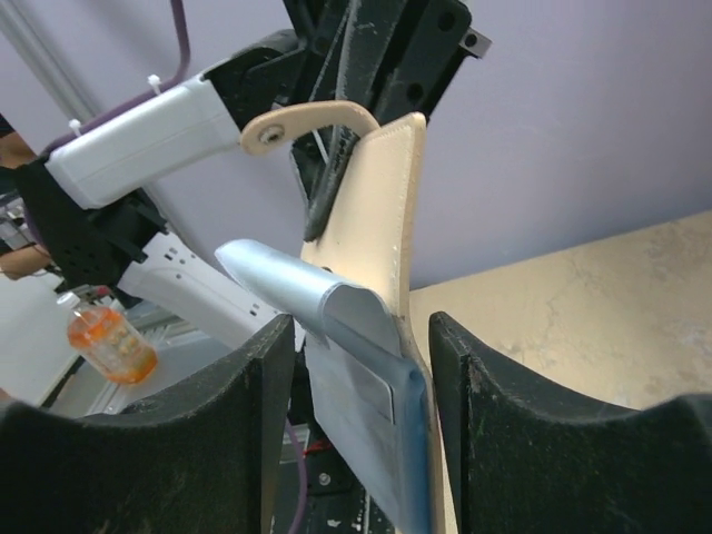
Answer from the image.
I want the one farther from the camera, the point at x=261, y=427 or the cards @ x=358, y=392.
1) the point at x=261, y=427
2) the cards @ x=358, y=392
2
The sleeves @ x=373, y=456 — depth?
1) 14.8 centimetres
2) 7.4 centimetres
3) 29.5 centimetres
1
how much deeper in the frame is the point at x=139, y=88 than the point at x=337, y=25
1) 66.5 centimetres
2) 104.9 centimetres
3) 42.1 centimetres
3
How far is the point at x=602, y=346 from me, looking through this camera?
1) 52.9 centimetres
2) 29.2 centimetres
1
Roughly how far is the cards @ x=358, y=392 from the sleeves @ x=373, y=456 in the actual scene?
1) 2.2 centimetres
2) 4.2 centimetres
1
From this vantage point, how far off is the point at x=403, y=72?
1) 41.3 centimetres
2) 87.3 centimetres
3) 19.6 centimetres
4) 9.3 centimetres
3
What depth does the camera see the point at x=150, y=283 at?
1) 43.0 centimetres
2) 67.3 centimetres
1
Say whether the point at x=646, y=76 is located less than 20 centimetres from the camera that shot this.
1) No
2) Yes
1
